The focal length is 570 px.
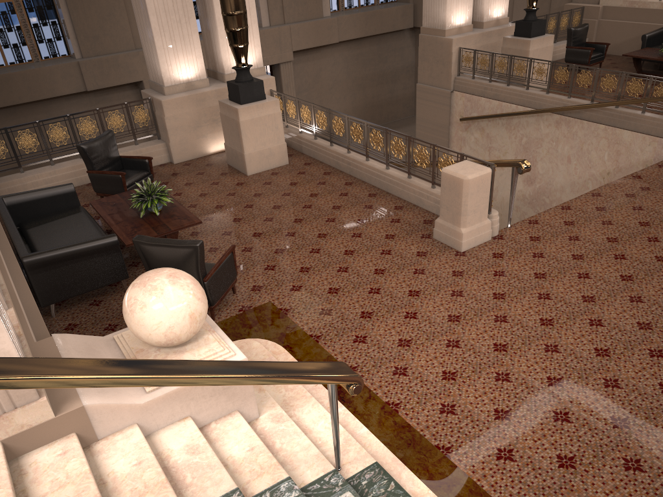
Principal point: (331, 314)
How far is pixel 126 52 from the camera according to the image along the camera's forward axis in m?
14.0

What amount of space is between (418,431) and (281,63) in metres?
14.9

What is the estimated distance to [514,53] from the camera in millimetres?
10764

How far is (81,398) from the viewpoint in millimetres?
3062

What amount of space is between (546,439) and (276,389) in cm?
193

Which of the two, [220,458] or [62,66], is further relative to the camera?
[62,66]

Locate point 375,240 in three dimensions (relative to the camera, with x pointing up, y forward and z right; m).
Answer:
(0.83, 6.41, 0.50)

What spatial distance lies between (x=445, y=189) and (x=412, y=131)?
46.5 feet

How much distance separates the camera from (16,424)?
2.85m

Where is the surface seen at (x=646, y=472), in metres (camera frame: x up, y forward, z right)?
(-0.99, 3.58, 1.97)

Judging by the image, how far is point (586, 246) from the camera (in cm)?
595

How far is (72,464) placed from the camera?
2863 millimetres

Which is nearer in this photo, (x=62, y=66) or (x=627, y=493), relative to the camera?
(x=627, y=493)

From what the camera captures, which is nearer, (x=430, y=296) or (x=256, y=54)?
(x=430, y=296)

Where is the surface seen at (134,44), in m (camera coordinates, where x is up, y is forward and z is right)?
(6.76, 14.29, -4.94)

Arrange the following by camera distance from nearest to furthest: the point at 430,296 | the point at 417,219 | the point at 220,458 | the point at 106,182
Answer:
the point at 220,458 < the point at 430,296 < the point at 417,219 < the point at 106,182

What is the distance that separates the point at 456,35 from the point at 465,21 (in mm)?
387

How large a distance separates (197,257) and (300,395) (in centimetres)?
156

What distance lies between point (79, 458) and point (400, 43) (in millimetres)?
19180

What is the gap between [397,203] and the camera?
719 cm

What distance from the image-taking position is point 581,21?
1340 cm

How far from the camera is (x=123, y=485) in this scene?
2892 millimetres

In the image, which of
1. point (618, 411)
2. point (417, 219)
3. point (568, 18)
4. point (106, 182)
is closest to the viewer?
point (618, 411)
